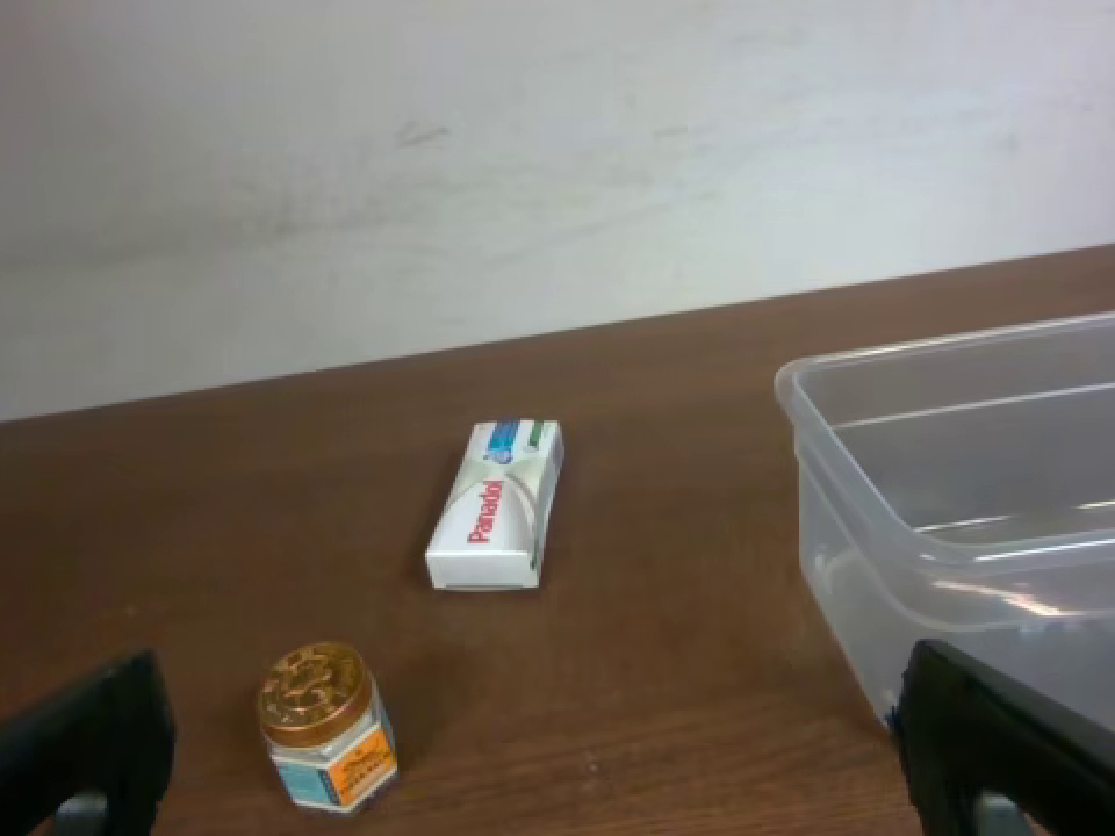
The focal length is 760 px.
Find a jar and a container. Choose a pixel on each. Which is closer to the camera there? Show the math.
Jar: pixel (324, 723), depth ≈ 24.8 cm
Container: pixel (1041, 460), depth ≈ 34.1 cm
Compare the depths: 24.8 < 34.1
Closer to the camera: jar
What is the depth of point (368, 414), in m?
0.542
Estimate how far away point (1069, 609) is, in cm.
21.6
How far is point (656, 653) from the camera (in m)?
0.317
